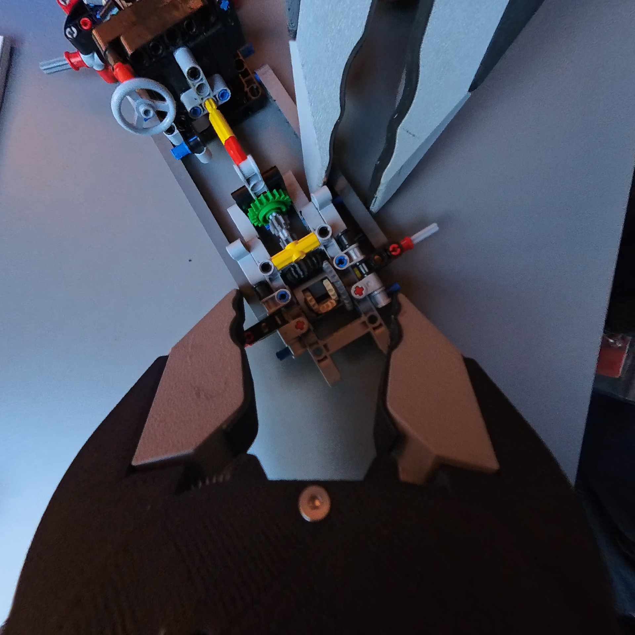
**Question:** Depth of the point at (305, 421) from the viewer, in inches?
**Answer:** 6.0 inches

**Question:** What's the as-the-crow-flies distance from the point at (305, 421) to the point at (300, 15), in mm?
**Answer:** 175 millimetres

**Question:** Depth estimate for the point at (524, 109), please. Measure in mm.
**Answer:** 154 millimetres

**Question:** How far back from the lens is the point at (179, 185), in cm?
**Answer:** 14.8 centimetres

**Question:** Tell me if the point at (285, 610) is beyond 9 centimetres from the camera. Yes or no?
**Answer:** no

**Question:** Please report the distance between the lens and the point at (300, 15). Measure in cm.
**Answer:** 9.4 centimetres

